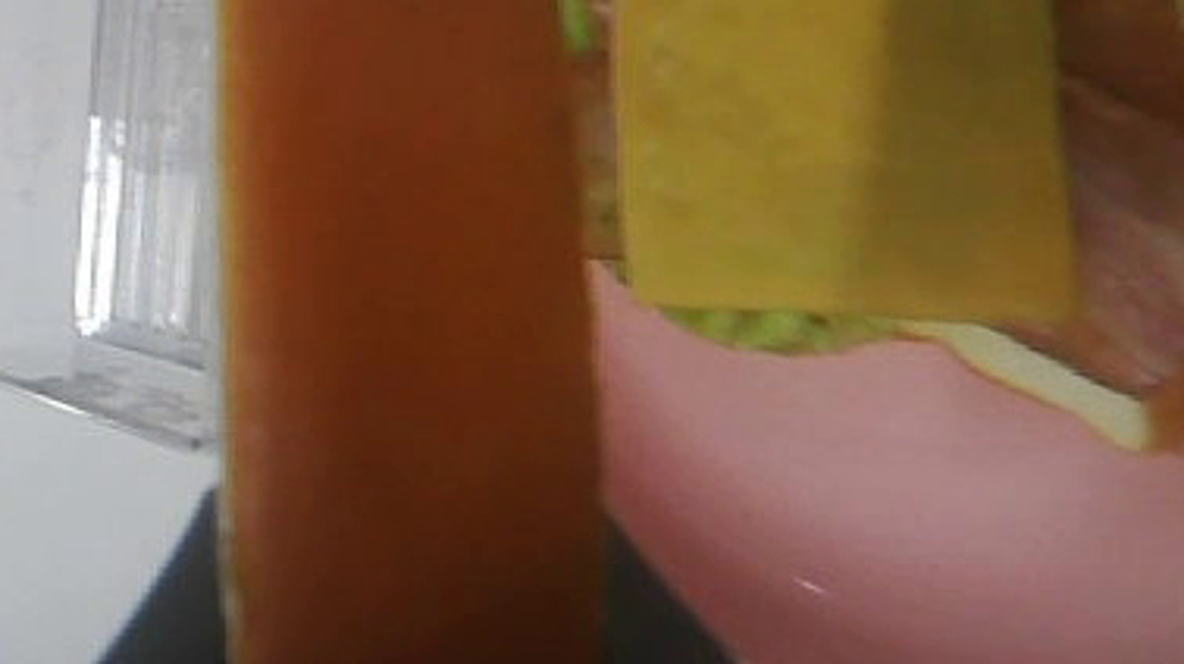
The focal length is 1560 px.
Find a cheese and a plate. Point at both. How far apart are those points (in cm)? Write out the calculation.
Cheese: at (834, 42), depth ≈ 27.9 cm
Plate: at (909, 543), depth ≈ 29.9 cm
Offset across the image ≈ 9.6 cm
Depth offset = 29.9 - 27.9 = 2.0 cm
Straight-line distance = √(offset across the image² + depth offset²) = √(9.6² + 2.0²) = 9.8 cm
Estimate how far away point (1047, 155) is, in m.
0.25
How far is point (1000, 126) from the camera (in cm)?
25.8
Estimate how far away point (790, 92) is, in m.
0.28
